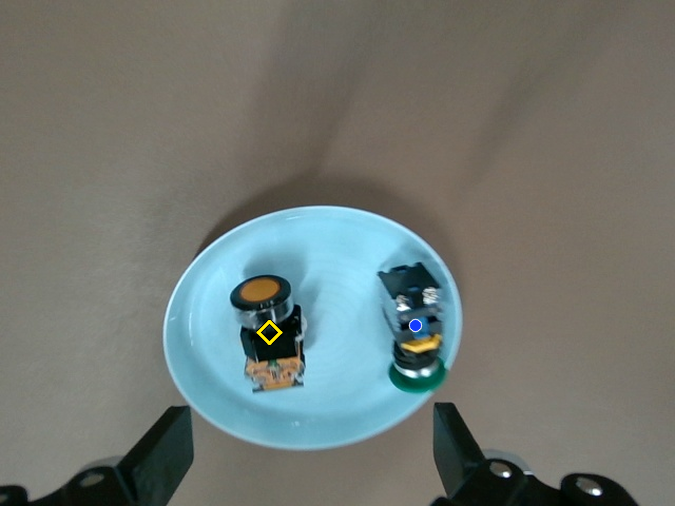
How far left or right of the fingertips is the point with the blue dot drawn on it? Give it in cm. right: 5.3
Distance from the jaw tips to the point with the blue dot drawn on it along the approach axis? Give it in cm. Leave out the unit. 7.4
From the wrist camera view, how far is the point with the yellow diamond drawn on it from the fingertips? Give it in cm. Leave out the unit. 7.7
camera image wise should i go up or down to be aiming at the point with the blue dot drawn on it up
